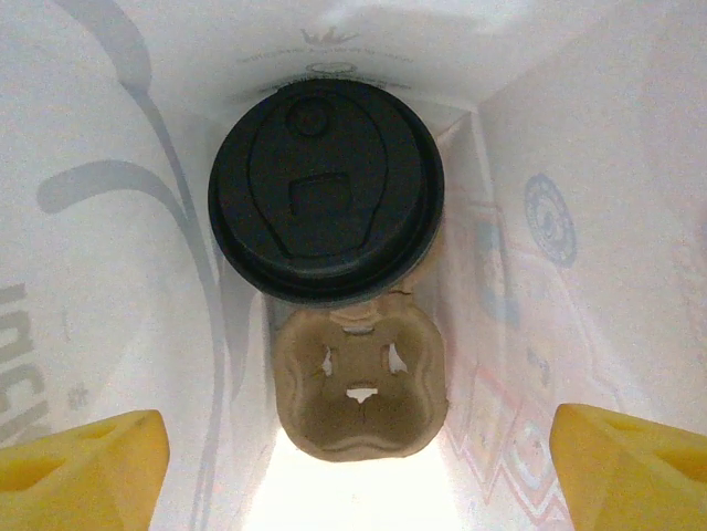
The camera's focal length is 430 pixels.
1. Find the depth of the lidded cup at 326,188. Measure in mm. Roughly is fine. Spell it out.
One hundred fifty millimetres.
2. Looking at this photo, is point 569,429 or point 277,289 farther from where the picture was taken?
Point 277,289.
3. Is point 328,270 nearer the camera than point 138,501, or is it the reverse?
Point 138,501.
